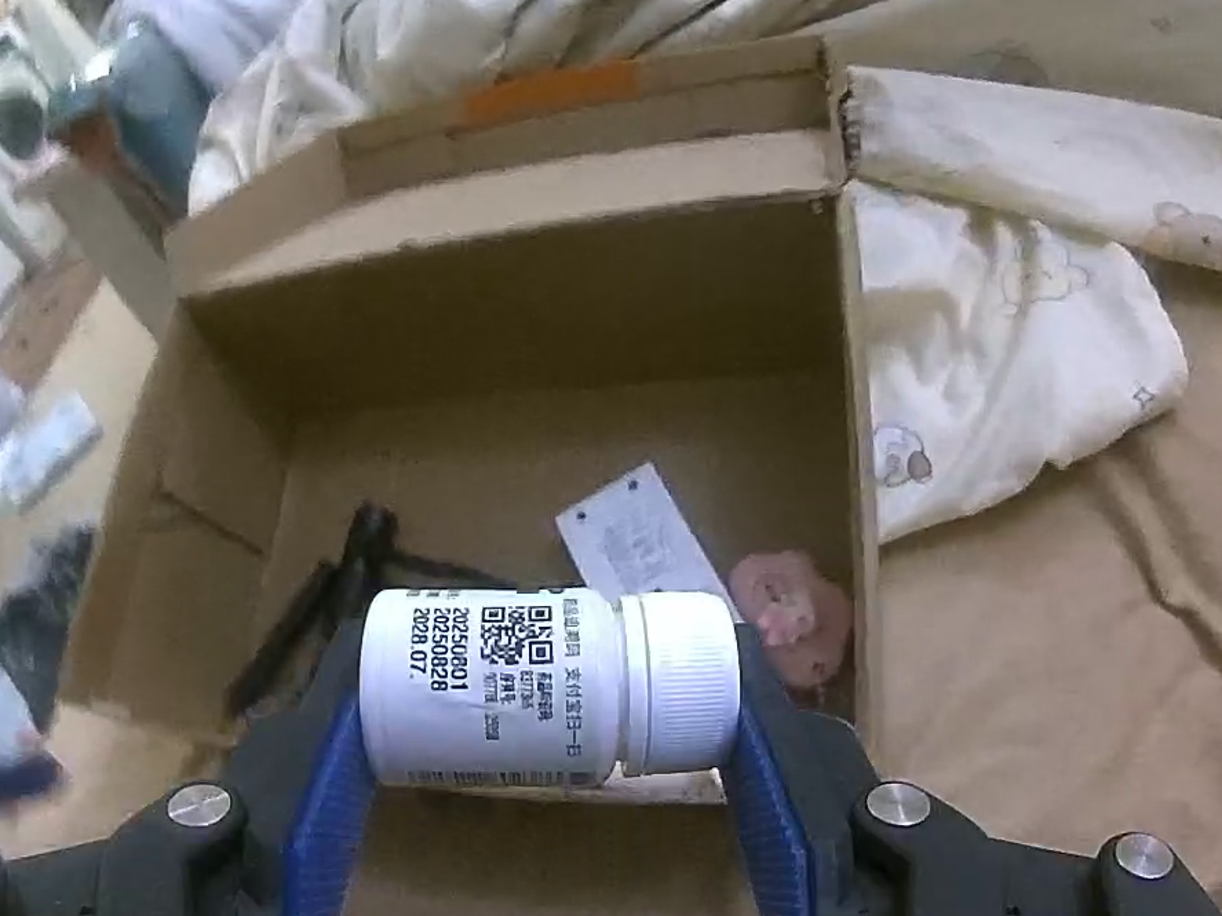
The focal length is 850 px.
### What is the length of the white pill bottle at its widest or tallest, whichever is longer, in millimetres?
About 47 mm.

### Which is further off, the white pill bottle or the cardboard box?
Looks like the cardboard box.

